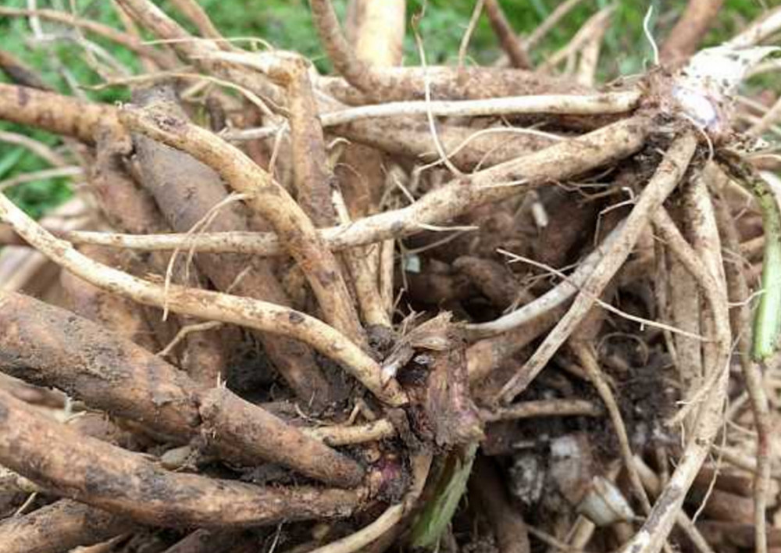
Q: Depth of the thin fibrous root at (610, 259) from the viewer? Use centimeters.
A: 54.1
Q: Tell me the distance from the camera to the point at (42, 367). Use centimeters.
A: 46.7
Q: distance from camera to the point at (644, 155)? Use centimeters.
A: 57.4
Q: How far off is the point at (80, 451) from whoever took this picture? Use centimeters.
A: 46.1
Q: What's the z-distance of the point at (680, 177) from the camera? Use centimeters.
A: 56.3
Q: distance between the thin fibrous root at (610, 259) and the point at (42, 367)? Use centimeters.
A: 20.8
